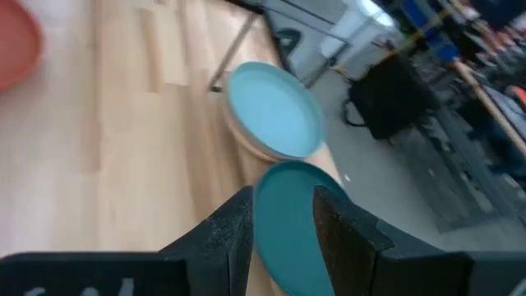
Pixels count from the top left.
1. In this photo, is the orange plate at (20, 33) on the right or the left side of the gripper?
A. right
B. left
B
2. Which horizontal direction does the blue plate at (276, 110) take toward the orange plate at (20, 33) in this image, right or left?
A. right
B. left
B
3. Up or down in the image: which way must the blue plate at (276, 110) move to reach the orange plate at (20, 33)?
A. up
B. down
A
